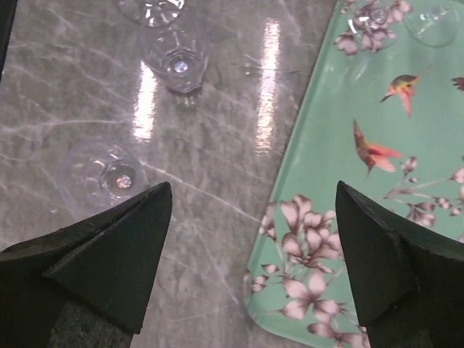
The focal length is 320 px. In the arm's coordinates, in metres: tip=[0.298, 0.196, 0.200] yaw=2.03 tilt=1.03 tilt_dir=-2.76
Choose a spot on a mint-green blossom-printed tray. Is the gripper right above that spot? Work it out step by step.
Mint-green blossom-printed tray: at (440, 169)
Going straight down, the gripper lands at: (236, 195)
Offset right in the image ≈ 0.234 m
Offset up in the image ≈ 0.031 m
Image right, in the arm's axes = (cos(yaw), sin(yaw)) = (cos(2.03), sin(2.03)) = (-0.443, 0.896)
Image up, in the arm's axes = (-sin(yaw), cos(yaw)) = (-0.896, -0.443)
Move = offset right * image right + offset up * image up = 0.234 * (-0.443, 0.896) + 0.031 * (-0.896, -0.443) = (-0.131, 0.196) m
Target = tip + move = (0.298, 0.196) + (-0.131, 0.196) = (0.167, 0.392) m
Distance to move = sqrt((-0.131)^2 + 0.196^2) = 0.236 m
Lined up (within 0.02 m)? 0.236 >= 0.02, so no
